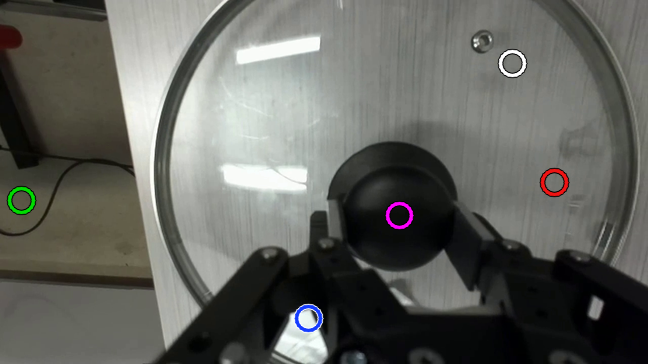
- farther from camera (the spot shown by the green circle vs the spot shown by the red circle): the spot shown by the green circle
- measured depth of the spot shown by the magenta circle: 15.2 cm
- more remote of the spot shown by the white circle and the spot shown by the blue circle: the spot shown by the blue circle
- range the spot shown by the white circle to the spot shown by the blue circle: 18.1 cm
